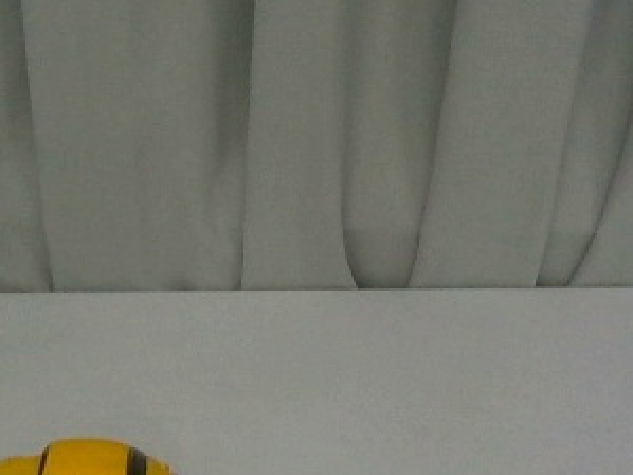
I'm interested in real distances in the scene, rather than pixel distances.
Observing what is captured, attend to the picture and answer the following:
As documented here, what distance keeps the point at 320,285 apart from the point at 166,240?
0.405 ft

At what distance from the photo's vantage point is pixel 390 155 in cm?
61.0

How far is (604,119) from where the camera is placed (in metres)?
0.60

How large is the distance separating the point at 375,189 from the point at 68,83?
0.23m

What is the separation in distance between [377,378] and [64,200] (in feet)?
0.82

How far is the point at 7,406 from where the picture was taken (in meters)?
0.51

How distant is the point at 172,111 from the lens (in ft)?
1.84

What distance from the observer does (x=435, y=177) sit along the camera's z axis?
24.19 inches

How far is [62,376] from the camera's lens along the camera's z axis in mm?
536

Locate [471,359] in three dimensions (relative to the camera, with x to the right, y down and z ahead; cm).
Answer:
(10.4, 8.4, 58.5)

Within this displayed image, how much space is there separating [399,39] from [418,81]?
0.03 meters

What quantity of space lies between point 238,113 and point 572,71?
0.708ft

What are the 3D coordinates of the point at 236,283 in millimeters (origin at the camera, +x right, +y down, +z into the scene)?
(-63, 35, 646)

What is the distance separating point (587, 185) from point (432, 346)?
0.525ft

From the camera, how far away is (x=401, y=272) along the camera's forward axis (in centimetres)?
66.7

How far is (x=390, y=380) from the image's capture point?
559 millimetres

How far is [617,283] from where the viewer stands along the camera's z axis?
0.68 meters

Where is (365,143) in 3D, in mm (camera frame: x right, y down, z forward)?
(32, -64, 598)
